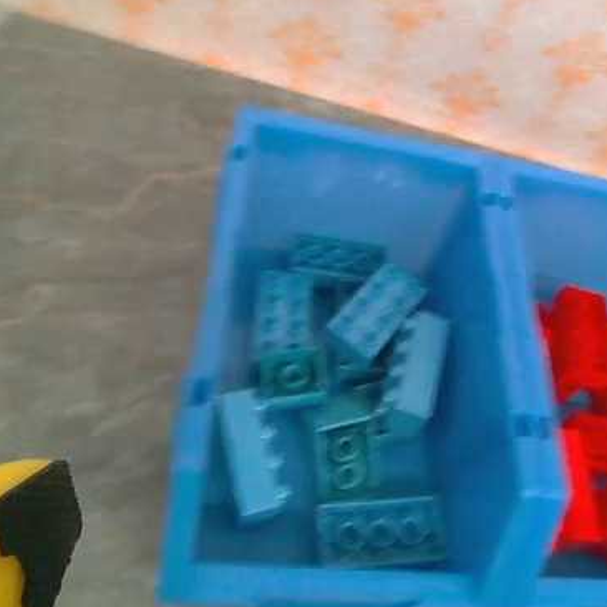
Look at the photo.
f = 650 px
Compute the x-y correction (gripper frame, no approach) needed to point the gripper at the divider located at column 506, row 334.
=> The gripper should go 55 mm to the right and 102 mm down.
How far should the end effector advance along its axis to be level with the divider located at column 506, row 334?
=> Looks like 200 mm.
